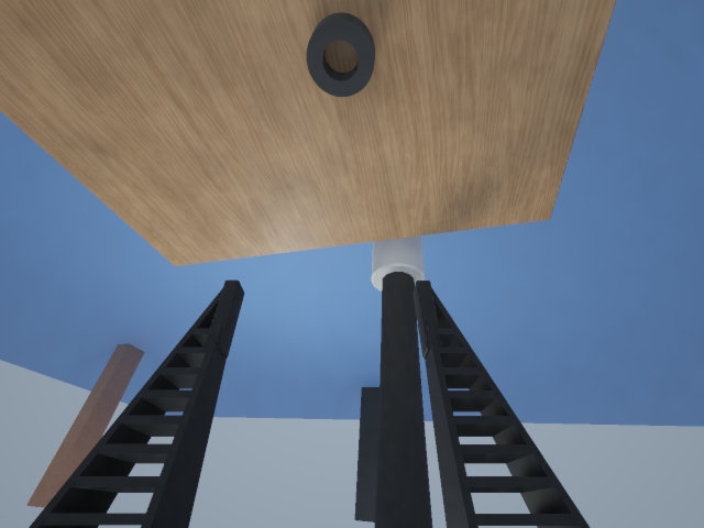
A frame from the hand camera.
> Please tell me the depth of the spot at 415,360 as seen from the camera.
40.9 centimeters
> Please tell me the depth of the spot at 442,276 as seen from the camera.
161.9 centimeters
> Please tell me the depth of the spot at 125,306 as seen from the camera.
214.4 centimeters
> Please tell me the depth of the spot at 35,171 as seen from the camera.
126.3 centimeters
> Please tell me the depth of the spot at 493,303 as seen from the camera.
177.9 centimeters
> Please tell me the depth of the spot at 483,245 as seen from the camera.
141.6 centimeters
